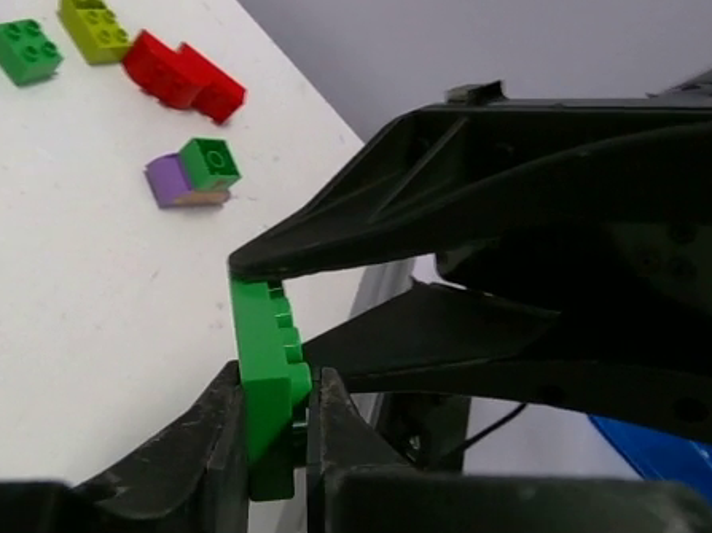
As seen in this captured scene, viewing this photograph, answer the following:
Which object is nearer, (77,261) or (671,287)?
(671,287)

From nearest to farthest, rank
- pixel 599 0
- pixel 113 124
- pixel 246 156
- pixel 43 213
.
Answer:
pixel 43 213 < pixel 113 124 < pixel 246 156 < pixel 599 0

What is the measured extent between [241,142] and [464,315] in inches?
15.47

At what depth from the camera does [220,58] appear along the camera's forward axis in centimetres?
57.5

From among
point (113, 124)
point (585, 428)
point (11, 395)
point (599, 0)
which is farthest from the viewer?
point (585, 428)

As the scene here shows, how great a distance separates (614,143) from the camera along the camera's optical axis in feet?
0.460

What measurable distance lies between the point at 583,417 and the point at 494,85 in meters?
0.722

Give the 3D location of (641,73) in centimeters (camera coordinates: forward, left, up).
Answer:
(66.8, -28.8, 19.4)

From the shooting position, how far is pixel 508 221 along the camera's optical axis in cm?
15.3

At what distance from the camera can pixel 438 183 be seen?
0.175 meters

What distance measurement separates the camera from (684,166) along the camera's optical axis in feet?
0.441

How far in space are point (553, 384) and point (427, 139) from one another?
0.079 meters

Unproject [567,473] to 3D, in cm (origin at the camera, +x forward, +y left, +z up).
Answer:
(72.2, -24.3, -23.8)

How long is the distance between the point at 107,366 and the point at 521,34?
0.534 m

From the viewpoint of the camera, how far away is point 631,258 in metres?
0.168

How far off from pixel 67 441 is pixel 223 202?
0.232 meters

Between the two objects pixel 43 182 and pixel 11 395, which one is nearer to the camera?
pixel 11 395

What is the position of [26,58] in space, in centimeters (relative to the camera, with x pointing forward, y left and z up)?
(37.9, 20.4, 12.9)

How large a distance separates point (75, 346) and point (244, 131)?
10.82 inches

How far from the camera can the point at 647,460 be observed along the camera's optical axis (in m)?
0.848

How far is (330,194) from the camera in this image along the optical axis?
18.0 centimetres

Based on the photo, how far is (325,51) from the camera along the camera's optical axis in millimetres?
713
